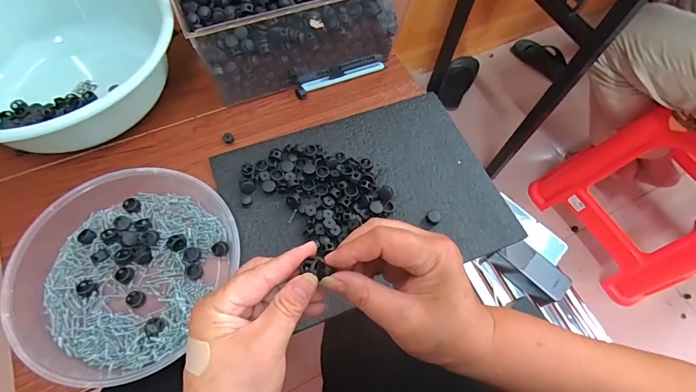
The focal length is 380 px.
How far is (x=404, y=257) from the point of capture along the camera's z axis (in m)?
0.23

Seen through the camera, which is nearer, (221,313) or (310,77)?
(221,313)

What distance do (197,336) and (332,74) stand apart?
46.2 centimetres

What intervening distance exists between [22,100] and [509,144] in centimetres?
107.3

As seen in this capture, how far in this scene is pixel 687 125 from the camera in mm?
728

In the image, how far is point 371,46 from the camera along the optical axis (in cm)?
58.2

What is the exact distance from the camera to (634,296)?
982mm

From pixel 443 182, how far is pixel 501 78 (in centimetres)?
109.1

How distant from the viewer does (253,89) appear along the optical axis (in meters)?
0.56

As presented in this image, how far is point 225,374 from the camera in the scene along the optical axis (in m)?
0.21

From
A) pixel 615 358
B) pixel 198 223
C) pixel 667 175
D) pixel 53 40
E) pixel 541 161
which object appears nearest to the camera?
pixel 615 358

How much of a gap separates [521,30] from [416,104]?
3.585ft

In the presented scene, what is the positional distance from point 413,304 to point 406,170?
0.955 feet

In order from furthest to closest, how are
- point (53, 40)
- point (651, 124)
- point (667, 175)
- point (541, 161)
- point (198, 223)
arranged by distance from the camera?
point (541, 161) > point (667, 175) > point (651, 124) > point (53, 40) > point (198, 223)

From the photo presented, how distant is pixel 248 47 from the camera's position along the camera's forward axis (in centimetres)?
50.3

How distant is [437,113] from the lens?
562mm

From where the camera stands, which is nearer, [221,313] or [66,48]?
[221,313]

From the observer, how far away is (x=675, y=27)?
0.72 meters

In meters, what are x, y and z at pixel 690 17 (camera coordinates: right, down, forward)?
(0.643, -0.334, 0.708)

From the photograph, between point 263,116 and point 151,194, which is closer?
point 151,194

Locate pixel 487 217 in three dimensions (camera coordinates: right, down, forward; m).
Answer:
(0.178, 0.027, 0.480)

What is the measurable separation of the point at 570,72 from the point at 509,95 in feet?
1.68

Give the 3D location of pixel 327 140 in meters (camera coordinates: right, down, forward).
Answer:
(-0.029, -0.076, 0.522)
